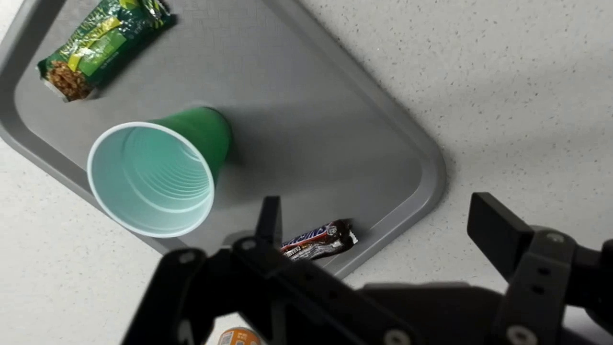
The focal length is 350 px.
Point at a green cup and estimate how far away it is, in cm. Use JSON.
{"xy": [156, 158], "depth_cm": 30.3}
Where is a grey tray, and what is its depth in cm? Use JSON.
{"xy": [333, 150], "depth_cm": 35.7}
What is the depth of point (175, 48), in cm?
33.3
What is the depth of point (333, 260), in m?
0.412
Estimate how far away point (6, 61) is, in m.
0.339
